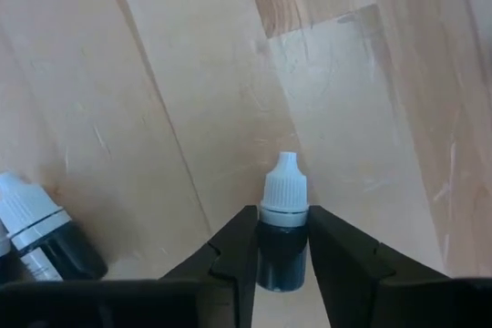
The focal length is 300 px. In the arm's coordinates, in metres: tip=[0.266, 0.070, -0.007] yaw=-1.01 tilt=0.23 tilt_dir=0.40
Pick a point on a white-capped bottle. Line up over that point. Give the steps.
White-capped bottle: at (282, 219)
Spot straight below the gripper: (282, 215)
Error right in the picture ≈ -0.001 m
Error up in the picture ≈ 0.003 m
Picture right, in the arm's axes = (cos(yaw), sin(yaw)) = (cos(-1.01), sin(-1.01)) = (0.532, -0.847)
Picture up, in the arm's axes = (-sin(yaw), cos(yaw)) = (0.847, 0.532)
Move = error right × picture right + error up × picture up = -0.001 × (0.532, -0.847) + 0.003 × (0.847, 0.532) = (0.002, 0.002) m
Goal = tip + move = (0.266, 0.070) + (0.002, 0.002) = (0.268, 0.072) m
Distance to move = √(0.002² + 0.002²) = 0.003 m
Lined up already (within 0.02 m)? 0.003 < 0.02, so yes
